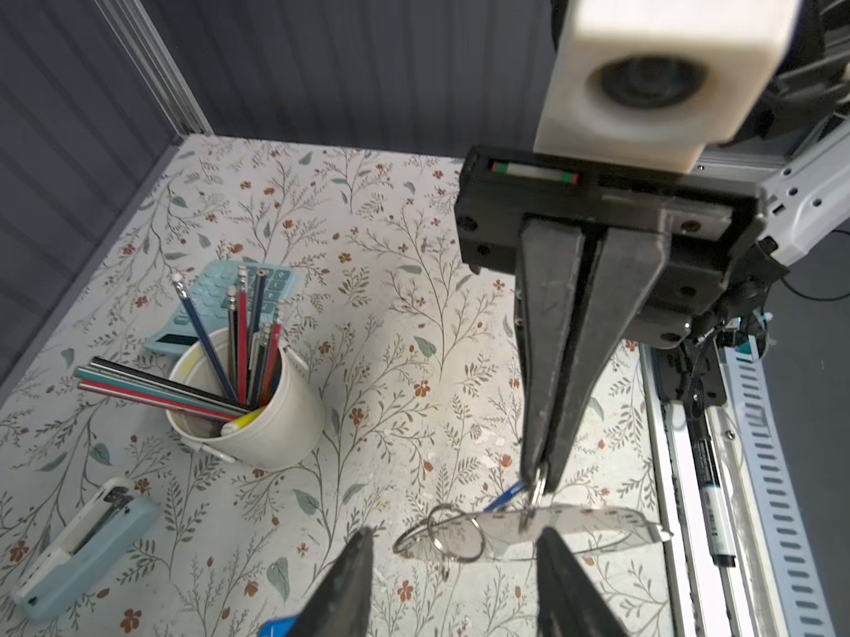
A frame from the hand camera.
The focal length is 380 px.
Along the gripper's axis, how far is the white cup seen at <278, 438> ahead of the jaws? I need it in mm. Leave out the unit.
Answer: 197
How far does the pale blue calculator seen at <174, 338> sit from the gripper fingertips? I need it in mm. Leave out the unit.
Answer: 438
Is the white cup seen at <278, 438> found on the right side of the jaws from the camera's view? (yes/no)
Answer: no
I need to know whether the pale blue stapler seen at <118, 515> is less than 800 mm from the hand's fingertips. (yes/no)
Answer: yes
